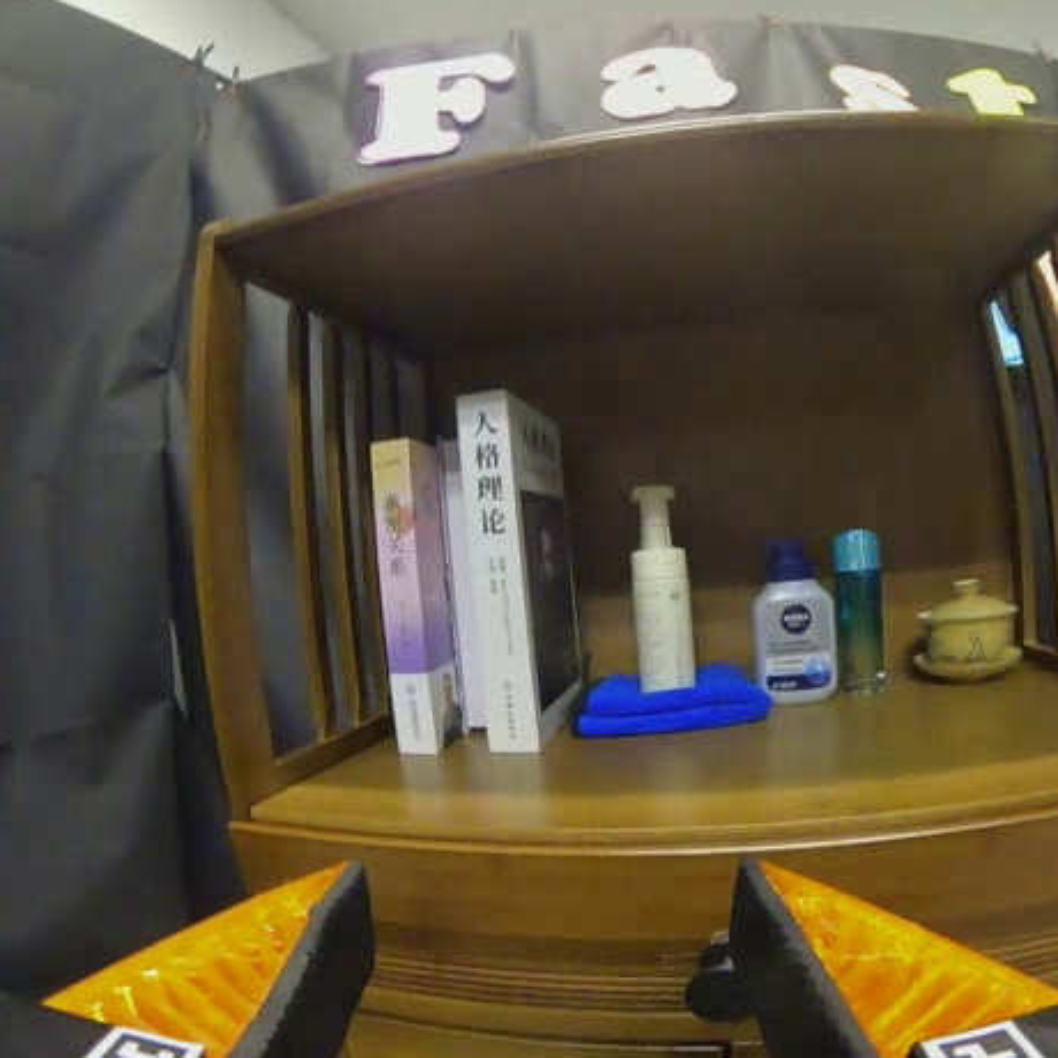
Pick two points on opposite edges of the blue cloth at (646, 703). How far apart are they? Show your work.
Physical size: about 12.7 cm
Opposite edges: (578, 712), (761, 689)
Apparent size = sqrt((761 - 578)^2 + (712 - 689)^2) = 184 px
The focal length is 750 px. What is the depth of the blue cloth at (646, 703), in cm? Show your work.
Distance from the camera = focal length * physical size / apparent size = 750 * 12.7 / 184 = 51.8 cm
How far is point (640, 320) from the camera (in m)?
0.628
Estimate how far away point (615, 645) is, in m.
0.670
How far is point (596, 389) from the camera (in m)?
0.678
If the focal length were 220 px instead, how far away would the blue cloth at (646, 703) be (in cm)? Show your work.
Distance from the camera = focal length * physical size / apparent size = 220 * 12.7 / 184 = 15.2 cm
